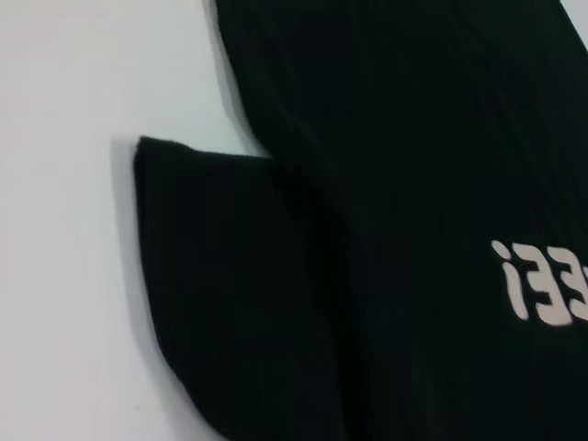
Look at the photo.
**Judge whether the sleeve at [231, 294] lies more than 4 in away from the camera.**
Yes

**what is distance between the sleeve at [231, 294] and the point at [221, 28]
Reply in plain English.**
A straight line from the sleeve at [231, 294] to the point at [221, 28] would be 6.3 in long.

**Looking from the camera, how much further away is the point at [560, 140] than the point at [398, 214]? Reply in plain English.**
Relative to the camera, the point at [560, 140] is deeper than the point at [398, 214] by 7.2 in.

